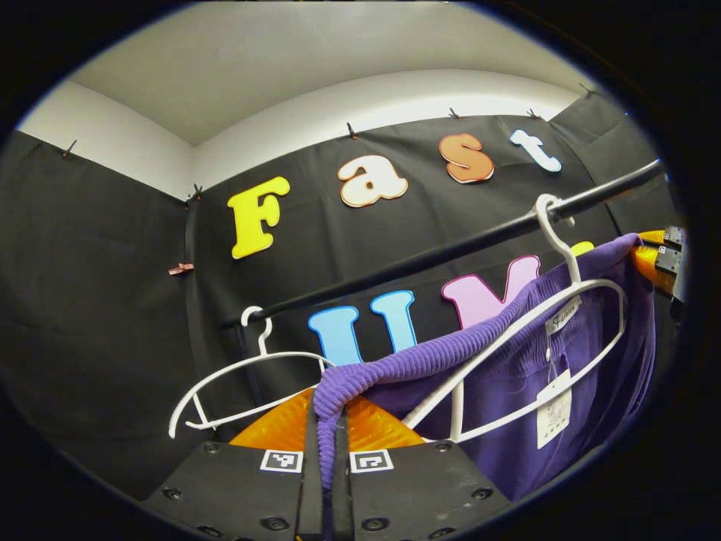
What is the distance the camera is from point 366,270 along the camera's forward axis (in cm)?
71.1

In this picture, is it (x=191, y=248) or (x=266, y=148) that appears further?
(x=266, y=148)

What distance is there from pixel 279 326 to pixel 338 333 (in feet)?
0.634

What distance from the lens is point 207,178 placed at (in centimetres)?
156.7

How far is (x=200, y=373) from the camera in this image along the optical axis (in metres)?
0.716

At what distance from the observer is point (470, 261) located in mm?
642

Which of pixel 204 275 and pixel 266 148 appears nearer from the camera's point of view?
pixel 204 275

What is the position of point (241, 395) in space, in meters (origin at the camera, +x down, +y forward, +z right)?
(0.490, 0.642, -0.390)

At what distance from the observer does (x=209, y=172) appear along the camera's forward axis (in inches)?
62.29

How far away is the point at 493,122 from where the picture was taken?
754mm

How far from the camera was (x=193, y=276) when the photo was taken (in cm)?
85.0

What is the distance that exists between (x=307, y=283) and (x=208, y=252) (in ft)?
1.656

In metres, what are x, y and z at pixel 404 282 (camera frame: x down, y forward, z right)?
(0.039, 0.660, 0.123)

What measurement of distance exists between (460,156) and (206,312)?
47.08 inches

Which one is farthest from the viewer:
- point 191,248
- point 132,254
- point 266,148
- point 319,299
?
point 266,148

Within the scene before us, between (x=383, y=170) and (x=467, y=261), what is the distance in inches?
18.15

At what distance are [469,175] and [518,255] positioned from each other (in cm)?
35.7

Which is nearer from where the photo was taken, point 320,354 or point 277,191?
point 320,354

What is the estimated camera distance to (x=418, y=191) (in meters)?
0.752

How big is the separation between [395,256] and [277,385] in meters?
0.581

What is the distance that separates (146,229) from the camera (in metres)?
0.717

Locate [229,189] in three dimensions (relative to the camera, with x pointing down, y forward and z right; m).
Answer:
(-0.434, 0.935, -0.594)

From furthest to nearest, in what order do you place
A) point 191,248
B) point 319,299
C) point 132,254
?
point 191,248 > point 132,254 > point 319,299
